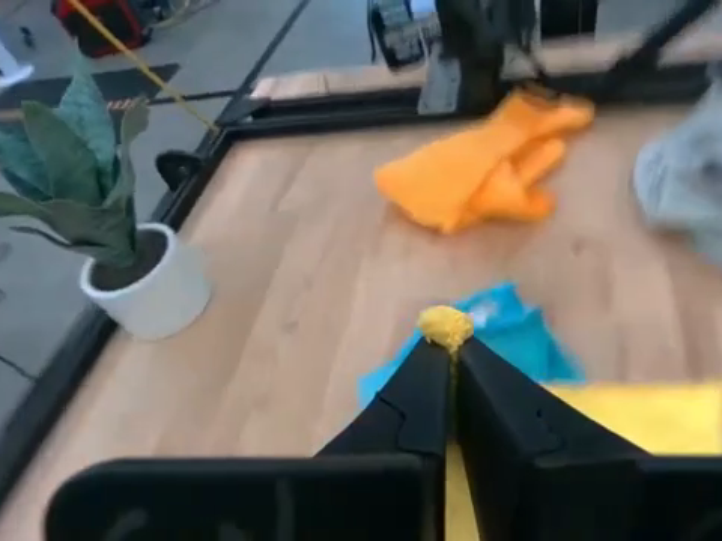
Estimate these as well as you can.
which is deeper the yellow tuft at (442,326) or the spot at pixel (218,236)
I'd go with the spot at pixel (218,236).
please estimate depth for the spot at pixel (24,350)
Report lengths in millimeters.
It's about 1988 mm away.
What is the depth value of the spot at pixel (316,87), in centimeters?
It's about 76.6 cm away.
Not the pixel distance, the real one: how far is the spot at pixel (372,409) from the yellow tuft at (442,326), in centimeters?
Somewhere around 3.6 cm.
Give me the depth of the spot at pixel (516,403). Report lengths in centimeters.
Looks like 7.0 cm.
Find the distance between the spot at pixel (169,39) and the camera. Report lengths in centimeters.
About 384.9 cm from the camera.
